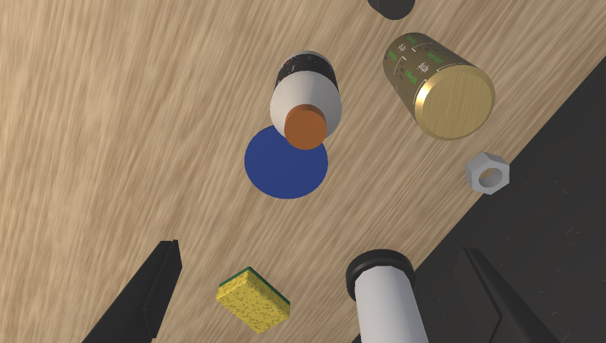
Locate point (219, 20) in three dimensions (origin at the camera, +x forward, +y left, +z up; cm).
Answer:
(35.4, 7.7, 14.1)

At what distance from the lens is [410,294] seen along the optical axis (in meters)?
0.444

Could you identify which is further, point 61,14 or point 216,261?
point 216,261

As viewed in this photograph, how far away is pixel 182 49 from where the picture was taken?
0.367 m

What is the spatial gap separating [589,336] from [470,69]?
50.1cm

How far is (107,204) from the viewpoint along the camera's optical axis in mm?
456

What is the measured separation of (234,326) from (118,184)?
0.269 metres

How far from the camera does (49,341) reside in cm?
58.1

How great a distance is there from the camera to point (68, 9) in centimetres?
35.1

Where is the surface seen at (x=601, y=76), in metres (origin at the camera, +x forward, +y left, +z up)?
(0.689, -0.540, 0.173)

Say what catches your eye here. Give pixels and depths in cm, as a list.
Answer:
- nut [490, 180]: 42.3 cm
- can [439, 86]: 24.5 cm
- bottle [306, 100]: 27.5 cm
- sponge [254, 300]: 49.3 cm
- coaster [284, 166]: 42.3 cm

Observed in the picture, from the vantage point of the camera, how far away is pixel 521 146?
41.2cm

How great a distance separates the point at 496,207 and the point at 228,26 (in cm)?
67.7

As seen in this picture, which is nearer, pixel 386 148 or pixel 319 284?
pixel 386 148

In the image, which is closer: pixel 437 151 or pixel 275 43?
pixel 275 43

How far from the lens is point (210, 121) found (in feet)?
1.321

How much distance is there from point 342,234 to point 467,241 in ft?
1.566

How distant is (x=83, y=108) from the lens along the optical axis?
39.8cm
